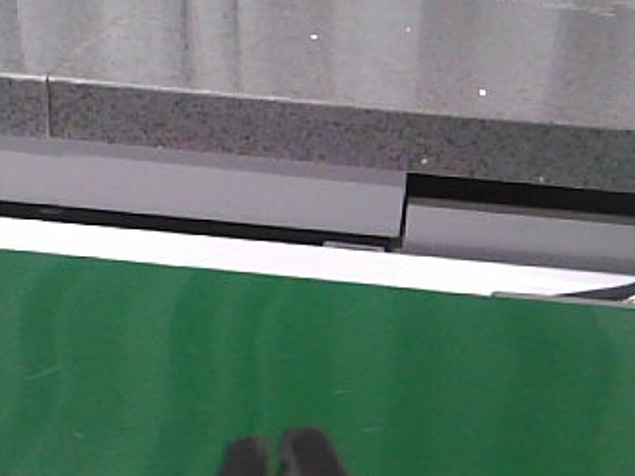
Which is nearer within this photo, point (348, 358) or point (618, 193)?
point (348, 358)

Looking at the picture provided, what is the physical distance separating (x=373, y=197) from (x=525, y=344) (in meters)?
0.236

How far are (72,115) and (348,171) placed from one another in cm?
17.1

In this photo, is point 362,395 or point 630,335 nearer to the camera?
point 362,395

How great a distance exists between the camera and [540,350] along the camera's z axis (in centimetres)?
37.5

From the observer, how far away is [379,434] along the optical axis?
1.041 ft

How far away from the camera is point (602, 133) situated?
0.560 m

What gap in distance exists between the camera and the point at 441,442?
0.317 m

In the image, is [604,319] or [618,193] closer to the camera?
[604,319]

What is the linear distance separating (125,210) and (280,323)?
263mm

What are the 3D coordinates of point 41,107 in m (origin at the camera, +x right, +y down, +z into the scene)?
(-0.167, -0.079, 0.572)

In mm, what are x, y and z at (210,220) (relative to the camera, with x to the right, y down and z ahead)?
(-69, -11, 612)

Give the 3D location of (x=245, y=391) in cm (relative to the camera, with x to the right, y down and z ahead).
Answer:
(-2.5, 5.4, 33.4)

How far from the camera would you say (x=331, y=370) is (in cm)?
35.0

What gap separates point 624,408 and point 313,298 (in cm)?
12.7

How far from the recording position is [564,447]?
320 millimetres

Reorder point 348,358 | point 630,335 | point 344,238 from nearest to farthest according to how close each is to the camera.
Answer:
point 348,358 < point 630,335 < point 344,238

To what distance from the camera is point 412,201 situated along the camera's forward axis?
1.981ft

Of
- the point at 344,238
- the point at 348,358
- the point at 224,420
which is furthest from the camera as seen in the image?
the point at 344,238

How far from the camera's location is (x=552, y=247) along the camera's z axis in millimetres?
609

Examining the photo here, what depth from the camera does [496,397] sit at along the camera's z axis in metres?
0.343

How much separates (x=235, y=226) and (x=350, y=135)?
0.328ft

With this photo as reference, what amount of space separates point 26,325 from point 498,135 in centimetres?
31.1
